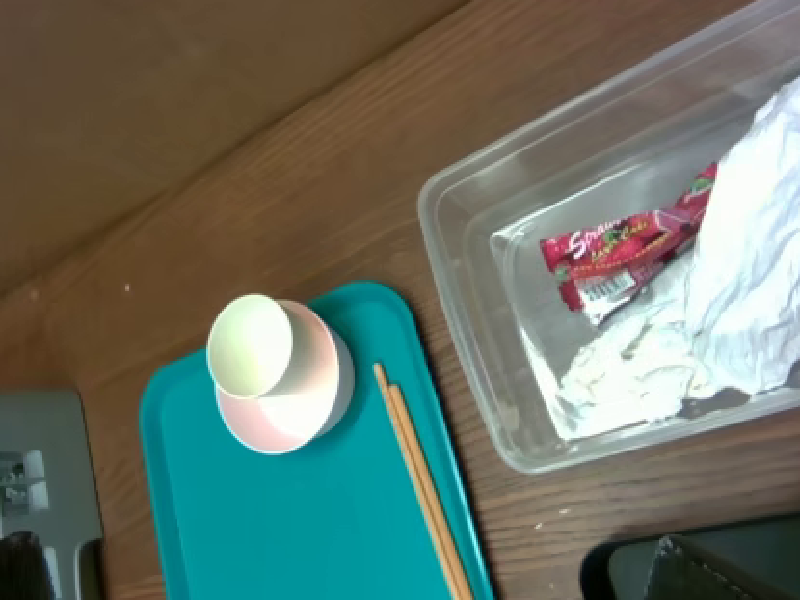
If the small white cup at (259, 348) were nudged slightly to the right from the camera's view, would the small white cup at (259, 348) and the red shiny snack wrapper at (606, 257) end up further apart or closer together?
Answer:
closer together
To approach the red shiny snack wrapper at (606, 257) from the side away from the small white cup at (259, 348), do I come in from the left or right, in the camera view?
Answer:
right
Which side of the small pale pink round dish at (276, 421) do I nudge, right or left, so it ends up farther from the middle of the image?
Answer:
right
